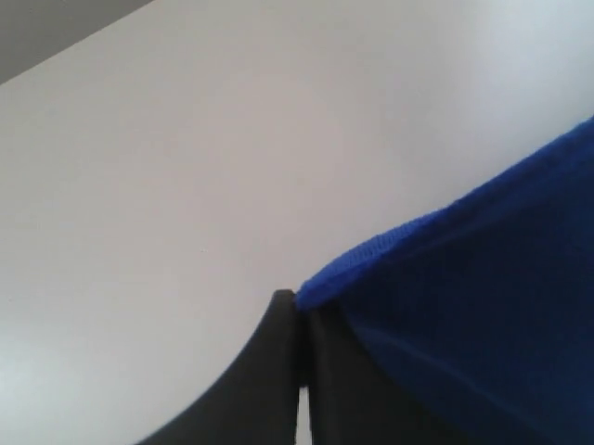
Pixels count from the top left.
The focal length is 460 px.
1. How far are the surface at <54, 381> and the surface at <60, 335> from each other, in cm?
2.1 cm.
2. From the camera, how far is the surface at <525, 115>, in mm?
232 mm.
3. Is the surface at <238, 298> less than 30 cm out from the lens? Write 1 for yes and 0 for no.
1
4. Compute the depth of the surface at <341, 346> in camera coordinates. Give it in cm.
8.7 cm.
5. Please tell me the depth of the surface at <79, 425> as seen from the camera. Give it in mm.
200 mm.
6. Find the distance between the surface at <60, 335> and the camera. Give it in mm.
221 mm.
